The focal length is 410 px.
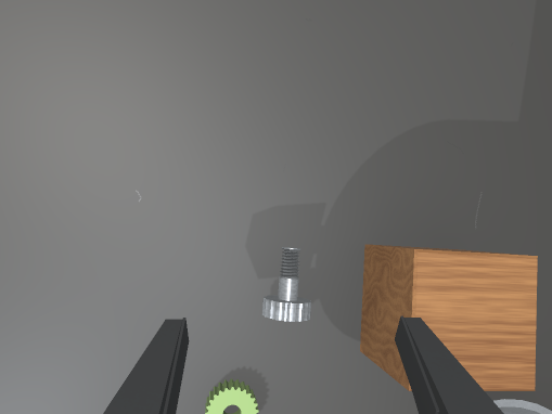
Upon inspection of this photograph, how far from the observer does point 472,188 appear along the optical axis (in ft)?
0.620

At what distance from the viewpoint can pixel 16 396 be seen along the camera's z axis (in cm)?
15.4

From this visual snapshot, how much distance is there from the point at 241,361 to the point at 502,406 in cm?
10.7

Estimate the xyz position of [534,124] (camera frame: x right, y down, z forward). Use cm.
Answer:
(12.3, -4.0, 19.6)

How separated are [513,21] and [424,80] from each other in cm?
5.7

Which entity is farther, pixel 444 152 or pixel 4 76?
pixel 444 152

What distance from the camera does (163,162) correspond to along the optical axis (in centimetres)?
16.8

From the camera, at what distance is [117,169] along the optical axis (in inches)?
6.48

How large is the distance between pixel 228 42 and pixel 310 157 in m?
0.060

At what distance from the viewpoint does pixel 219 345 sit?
16.7 cm

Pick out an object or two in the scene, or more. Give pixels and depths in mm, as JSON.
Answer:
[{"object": "block", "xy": [456, 308], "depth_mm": 135}, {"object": "gear", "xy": [231, 397], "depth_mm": 158}, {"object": "bolt", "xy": [287, 293], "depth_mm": 159}]

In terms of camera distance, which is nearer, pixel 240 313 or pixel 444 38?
pixel 240 313

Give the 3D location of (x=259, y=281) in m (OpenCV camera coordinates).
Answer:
(-0.007, 0.031, 0.171)

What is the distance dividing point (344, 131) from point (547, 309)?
12.7 centimetres

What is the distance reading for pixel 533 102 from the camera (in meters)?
0.196

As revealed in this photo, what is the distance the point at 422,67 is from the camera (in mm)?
188

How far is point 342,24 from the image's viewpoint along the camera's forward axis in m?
0.183
